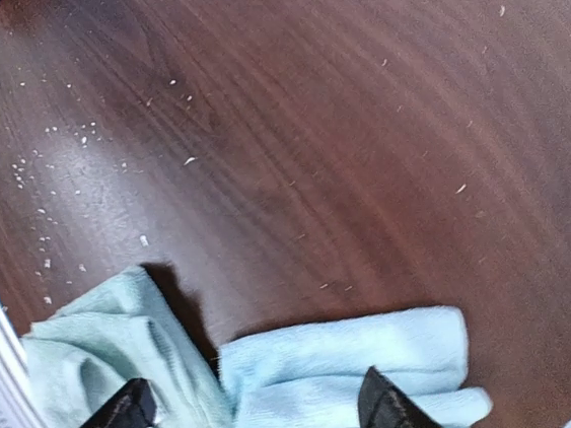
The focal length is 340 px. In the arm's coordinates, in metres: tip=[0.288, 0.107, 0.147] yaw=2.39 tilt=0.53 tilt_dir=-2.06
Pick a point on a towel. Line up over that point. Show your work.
Towel: pixel (117, 335)
Spot straight below the gripper: (286, 312)
Error right in the image: about -0.110 m
Error up in the image: about -0.014 m
Image right, in the arm's axes = (cos(yaw), sin(yaw)) = (cos(2.39), sin(2.39)) = (-0.731, 0.683)
Image up, in the arm's axes = (-sin(yaw), cos(yaw)) = (-0.683, -0.731)
Move = error right * image right + error up * image up = -0.110 * (-0.731, 0.683) + (-0.014) * (-0.683, -0.731) = (0.090, -0.065) m
Goal = tip + move = (0.288, 0.107) + (0.090, -0.065) = (0.378, 0.042) m
Distance to move = sqrt(0.090^2 + (-0.065)^2) = 0.111 m
Lined up already (within 0.02 m)? 0.111 >= 0.02, so no
